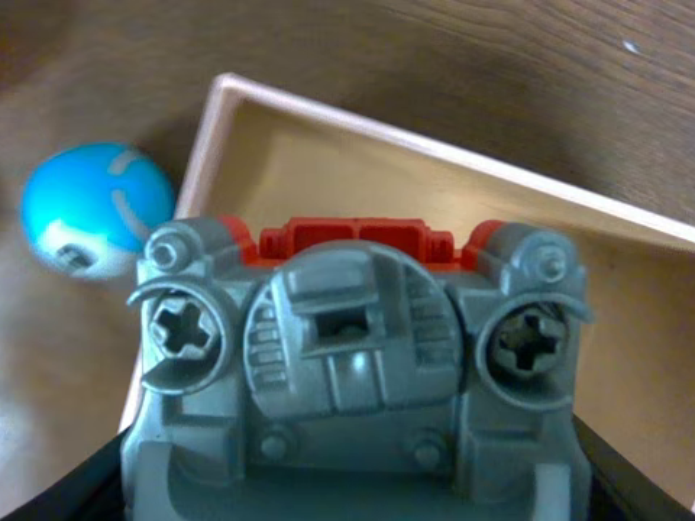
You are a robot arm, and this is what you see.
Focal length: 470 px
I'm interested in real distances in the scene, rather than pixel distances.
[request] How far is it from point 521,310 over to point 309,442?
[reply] About 3.7 centimeters.
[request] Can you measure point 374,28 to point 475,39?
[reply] It's about 5.0 centimeters.
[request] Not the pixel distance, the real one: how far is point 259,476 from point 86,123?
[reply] It's about 22.9 centimeters.
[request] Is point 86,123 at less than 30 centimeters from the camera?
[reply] yes
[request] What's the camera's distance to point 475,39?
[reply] It's 22.9 centimeters away.
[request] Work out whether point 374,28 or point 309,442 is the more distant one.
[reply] Looks like point 374,28.
